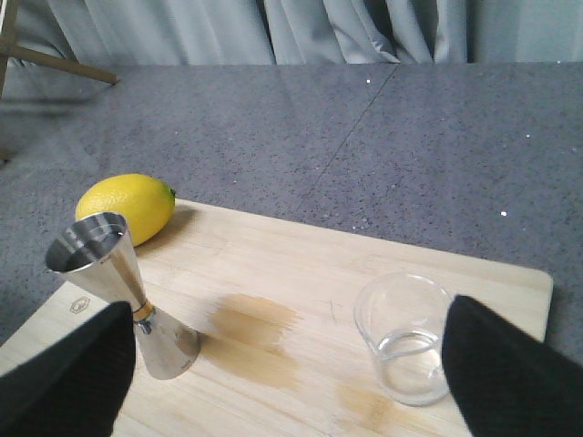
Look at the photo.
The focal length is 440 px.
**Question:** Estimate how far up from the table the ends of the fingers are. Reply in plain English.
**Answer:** The drop is 7.0 inches.

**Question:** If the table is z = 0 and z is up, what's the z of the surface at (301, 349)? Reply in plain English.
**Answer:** It's 0.8 inches up.

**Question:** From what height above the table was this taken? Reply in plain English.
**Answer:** It's 10.9 inches up.

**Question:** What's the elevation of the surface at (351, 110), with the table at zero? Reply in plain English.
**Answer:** Its height is 0.0 inches.

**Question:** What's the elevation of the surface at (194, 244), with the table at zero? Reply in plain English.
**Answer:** It's 0.8 inches up.

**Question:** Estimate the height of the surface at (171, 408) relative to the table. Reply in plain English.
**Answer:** Its height is 0.8 inches.

